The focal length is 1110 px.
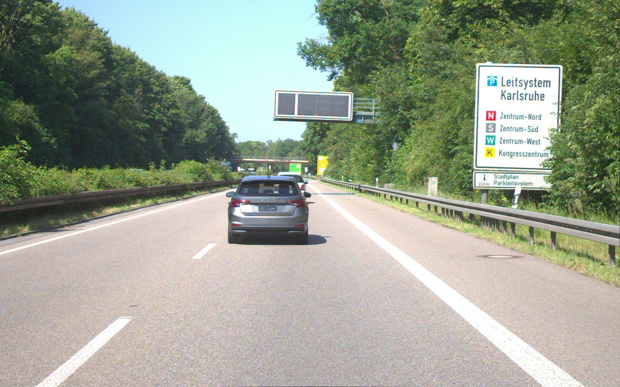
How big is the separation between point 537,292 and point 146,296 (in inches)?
194

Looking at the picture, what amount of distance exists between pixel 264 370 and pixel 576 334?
3.47m

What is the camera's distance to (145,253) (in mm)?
19964

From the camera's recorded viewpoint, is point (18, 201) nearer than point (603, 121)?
No

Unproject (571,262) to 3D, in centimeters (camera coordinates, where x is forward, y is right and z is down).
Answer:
(1846, 439, 120)

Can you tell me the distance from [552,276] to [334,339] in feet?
22.7

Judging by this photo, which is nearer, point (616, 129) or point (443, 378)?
point (443, 378)

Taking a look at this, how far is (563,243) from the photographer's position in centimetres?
2137

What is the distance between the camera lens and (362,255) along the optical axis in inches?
780

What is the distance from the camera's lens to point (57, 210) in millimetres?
32200

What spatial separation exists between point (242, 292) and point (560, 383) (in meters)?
6.45

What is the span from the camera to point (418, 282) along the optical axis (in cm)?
1531

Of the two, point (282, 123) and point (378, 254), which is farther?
point (282, 123)

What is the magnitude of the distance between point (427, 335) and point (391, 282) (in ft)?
16.1

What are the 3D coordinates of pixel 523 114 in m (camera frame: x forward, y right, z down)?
(31.38, 6.13, -2.12)

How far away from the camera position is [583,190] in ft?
82.5

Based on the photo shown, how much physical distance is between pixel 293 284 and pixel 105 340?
5.22 metres

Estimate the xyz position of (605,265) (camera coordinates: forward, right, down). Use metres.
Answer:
(17.27, 4.64, 1.19)

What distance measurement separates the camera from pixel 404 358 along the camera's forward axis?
915cm

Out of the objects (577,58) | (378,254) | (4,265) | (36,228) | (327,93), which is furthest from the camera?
(327,93)

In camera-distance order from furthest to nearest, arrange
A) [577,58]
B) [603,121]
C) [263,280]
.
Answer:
1. [577,58]
2. [603,121]
3. [263,280]

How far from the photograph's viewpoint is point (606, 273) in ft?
54.5

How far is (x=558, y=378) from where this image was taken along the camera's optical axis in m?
8.26
